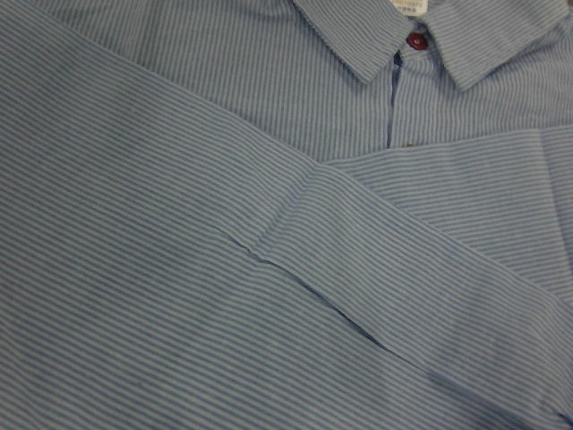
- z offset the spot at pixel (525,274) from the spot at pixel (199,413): 4.4 cm
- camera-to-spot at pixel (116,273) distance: 18.1 cm
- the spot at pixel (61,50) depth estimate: 20.4 cm
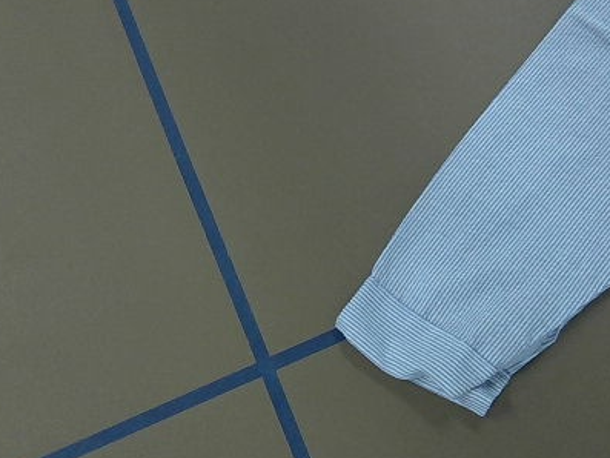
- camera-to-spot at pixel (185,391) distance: 48.6 cm
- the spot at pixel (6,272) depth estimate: 52.3 cm
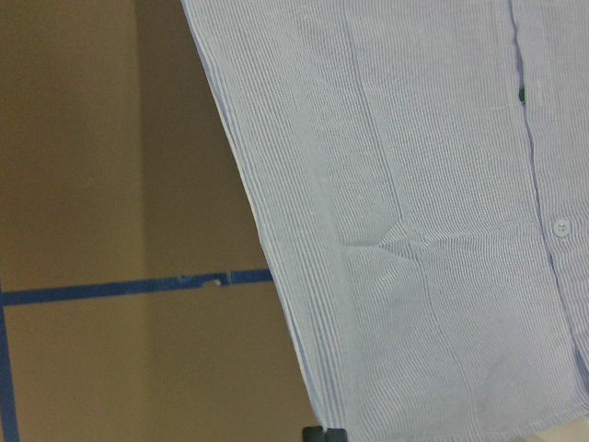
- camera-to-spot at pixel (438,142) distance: 29.2 cm
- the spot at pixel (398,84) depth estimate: 28.9 cm
